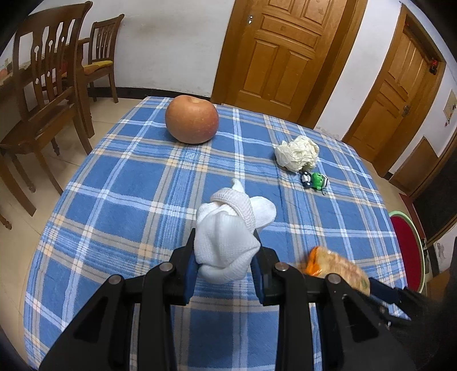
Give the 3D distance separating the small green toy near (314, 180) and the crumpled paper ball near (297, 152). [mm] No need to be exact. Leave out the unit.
48
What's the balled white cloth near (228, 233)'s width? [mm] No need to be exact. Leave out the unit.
41
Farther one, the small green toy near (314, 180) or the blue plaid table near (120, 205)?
small green toy
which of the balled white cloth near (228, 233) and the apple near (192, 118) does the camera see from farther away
apple
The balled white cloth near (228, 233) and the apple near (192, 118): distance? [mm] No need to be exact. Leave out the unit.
165
